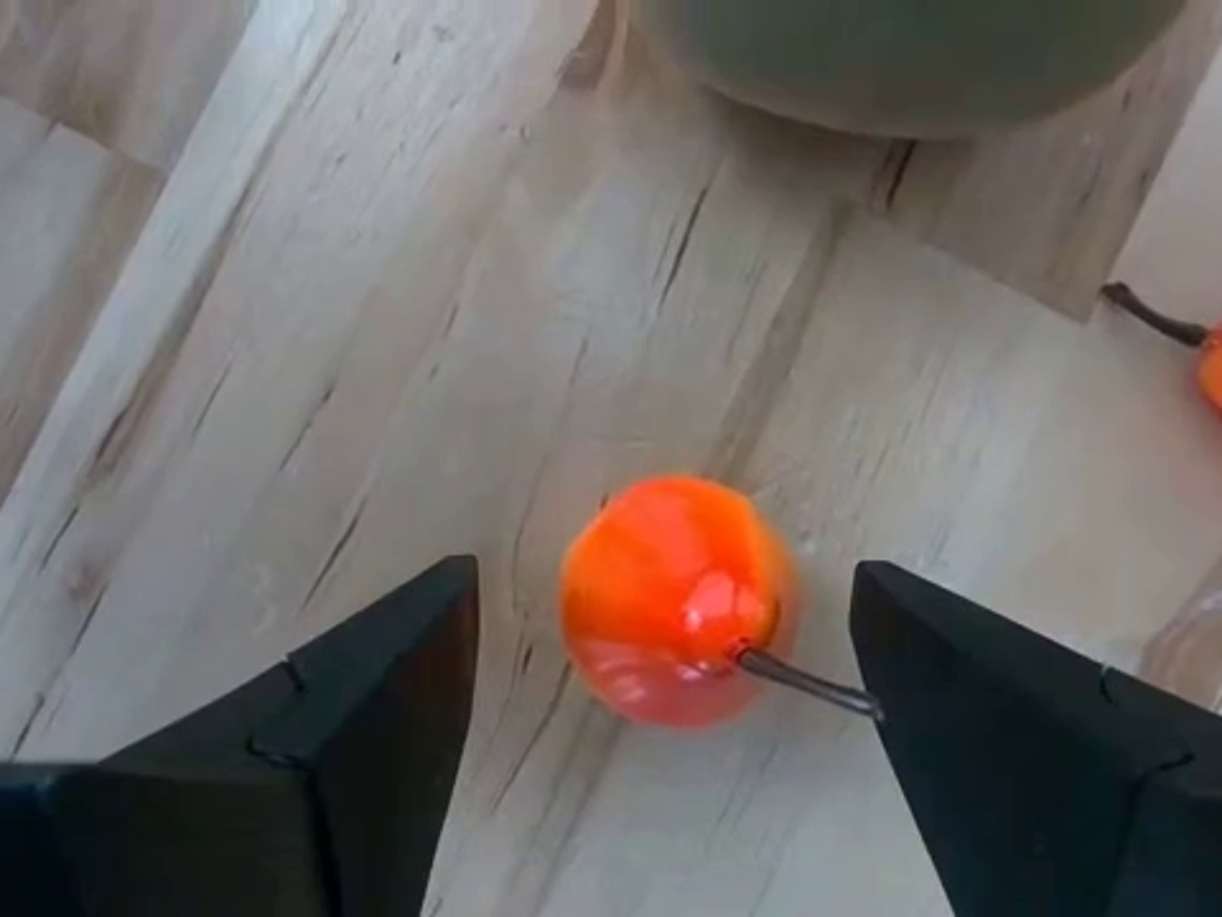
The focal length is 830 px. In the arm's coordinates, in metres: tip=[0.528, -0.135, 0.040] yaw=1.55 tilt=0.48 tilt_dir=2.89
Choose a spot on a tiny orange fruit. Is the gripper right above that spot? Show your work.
Tiny orange fruit: at (675, 604)
Spot straight below the gripper: (667, 608)
Offset right in the image ≈ -0.002 m
Offset up in the image ≈ 0.001 m
Image right, in the arm's axes = (cos(yaw), sin(yaw)) = (cos(1.55), sin(1.55)) = (0.021, 1.000)
Image up, in the arm's axes = (-sin(yaw), cos(yaw)) = (-1.000, 0.021)
Move = offset right × image right + offset up × image up = -0.002 × (0.021, 1.000) + 0.001 × (-1.000, 0.021) = (-0.001, -0.002) m
Goal = tip + move = (0.528, -0.135) + (-0.001, -0.002) = (0.527, -0.137) m
Length of the move = √((-0.001)² + (-0.002)²) = 0.002 m
Lined up (within 0.02 m)? 0.002 < 0.02, so yes
